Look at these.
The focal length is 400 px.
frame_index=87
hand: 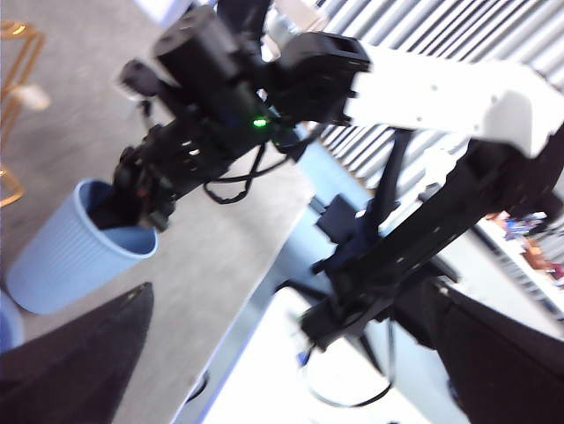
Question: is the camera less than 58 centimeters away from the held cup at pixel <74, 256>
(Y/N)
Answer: Y.

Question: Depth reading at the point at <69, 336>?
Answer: 9.3 centimeters.

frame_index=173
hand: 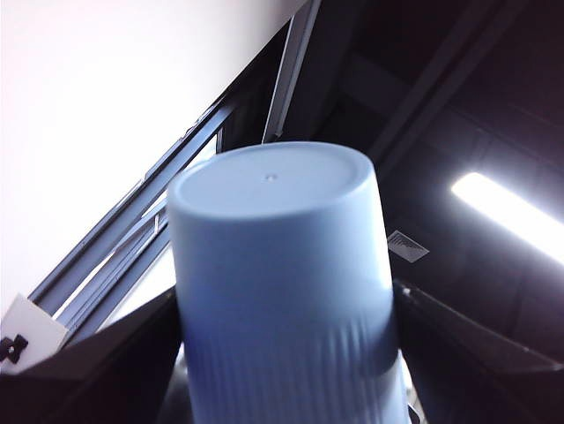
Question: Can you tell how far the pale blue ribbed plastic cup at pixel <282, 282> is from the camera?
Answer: 9.1 centimeters.

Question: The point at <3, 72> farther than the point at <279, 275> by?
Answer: 64.2 centimeters.

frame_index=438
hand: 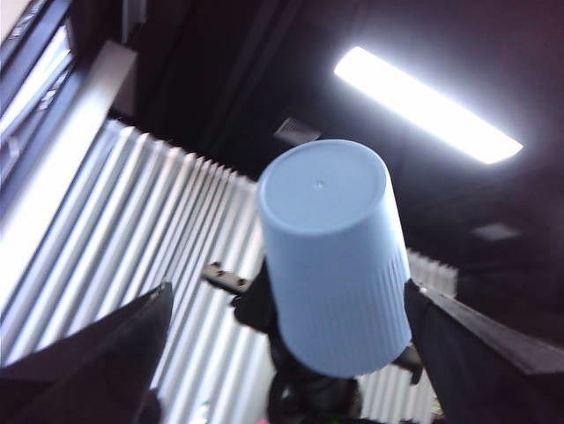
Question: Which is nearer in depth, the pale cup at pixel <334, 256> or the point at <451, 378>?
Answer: The point at <451, 378>.

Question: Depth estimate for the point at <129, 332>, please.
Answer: 10.2 centimeters.

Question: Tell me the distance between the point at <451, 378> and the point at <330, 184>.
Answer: 8.5 centimeters.

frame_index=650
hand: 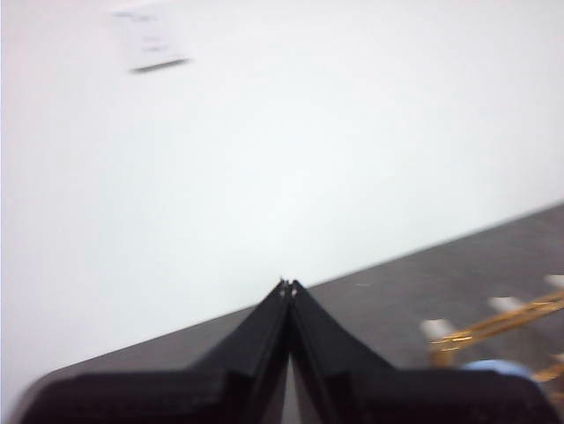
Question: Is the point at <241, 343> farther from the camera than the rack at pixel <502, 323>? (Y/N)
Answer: N.

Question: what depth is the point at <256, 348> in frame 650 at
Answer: 8.7 centimeters.

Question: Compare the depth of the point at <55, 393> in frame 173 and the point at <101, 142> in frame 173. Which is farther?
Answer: The point at <101, 142> in frame 173.

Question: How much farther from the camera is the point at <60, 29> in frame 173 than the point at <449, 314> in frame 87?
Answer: 69.6 centimeters.

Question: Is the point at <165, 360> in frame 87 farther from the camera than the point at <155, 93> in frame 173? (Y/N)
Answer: N.

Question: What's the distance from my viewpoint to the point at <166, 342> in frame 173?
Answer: 11.1 centimeters.

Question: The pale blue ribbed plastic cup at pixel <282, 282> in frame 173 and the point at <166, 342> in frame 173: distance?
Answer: 4.3 centimeters.

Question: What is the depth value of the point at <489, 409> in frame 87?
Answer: 9.8 centimeters.

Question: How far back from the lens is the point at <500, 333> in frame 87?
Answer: 9.3 centimeters.

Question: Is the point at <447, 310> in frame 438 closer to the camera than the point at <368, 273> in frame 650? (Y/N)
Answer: Y.

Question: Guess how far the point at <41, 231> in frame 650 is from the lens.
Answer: 68.5 centimeters.

